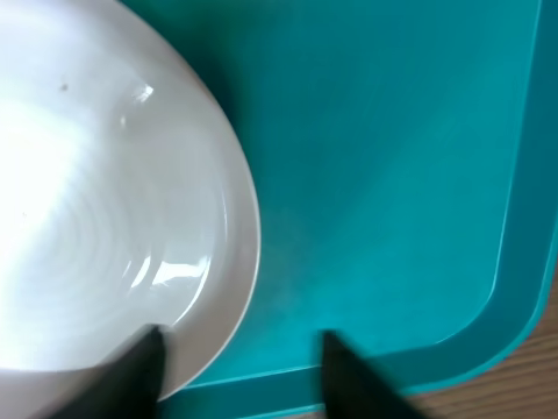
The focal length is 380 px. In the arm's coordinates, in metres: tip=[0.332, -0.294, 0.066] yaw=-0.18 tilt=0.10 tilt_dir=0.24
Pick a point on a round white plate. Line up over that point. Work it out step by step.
Round white plate: pixel (65, 233)
Where the gripper would land: (229, 240)
Offset right in the picture ≈ -0.063 m
Offset up in the picture ≈ 0.002 m
Picture right, in the arm's axes = (cos(yaw), sin(yaw)) = (cos(-0.18), sin(-0.18)) = (0.984, -0.179)
Picture up, in the arm's axes = (-sin(yaw), cos(yaw)) = (0.179, 0.984)
Move = offset right × picture right + offset up × picture up = -0.063 × (0.984, -0.179) + 0.002 × (0.179, 0.984) = (-0.062, 0.013) m
Target = tip + move = (0.332, -0.294) + (-0.062, 0.013) = (0.270, -0.281) m
Length of the move = √((-0.062)² + 0.013²) = 0.063 m
Lined up already (within 0.02 m)? 0.063 ≥ 0.02, so no
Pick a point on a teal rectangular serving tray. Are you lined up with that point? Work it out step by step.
Teal rectangular serving tray: pixel (407, 104)
Where the gripper would land: (229, 240)
Offset right in the picture ≈ 0.067 m
Offset up in the picture ≈ 0.049 m
Picture right, in the arm's axes = (cos(yaw), sin(yaw)) = (cos(-0.18), sin(-0.18)) = (0.984, -0.179)
Picture up, in the arm's axes = (-sin(yaw), cos(yaw)) = (0.179, 0.984)
Move = offset right × picture right + offset up × picture up = 0.067 × (0.984, -0.179) + 0.049 × (0.179, 0.984) = (0.075, 0.036) m
Target = tip + move = (0.332, -0.294) + (0.075, 0.036) = (0.407, -0.258) m
Length of the move = √(0.075² + 0.036²) = 0.083 m
Lined up (within 0.02 m)? 0.083 ≥ 0.02, so no
